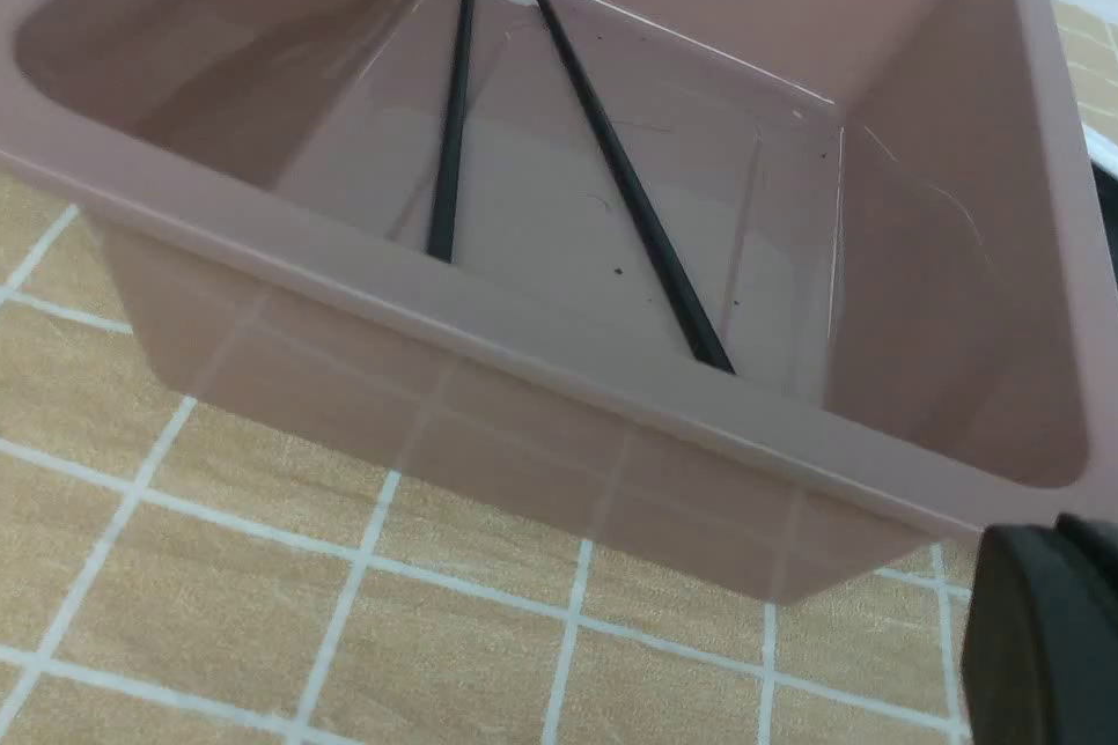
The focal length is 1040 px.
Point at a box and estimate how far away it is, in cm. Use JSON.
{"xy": [642, 376], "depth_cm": 16.9}
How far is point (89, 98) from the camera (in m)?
0.20
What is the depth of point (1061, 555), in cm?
10.6
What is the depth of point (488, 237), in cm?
31.4
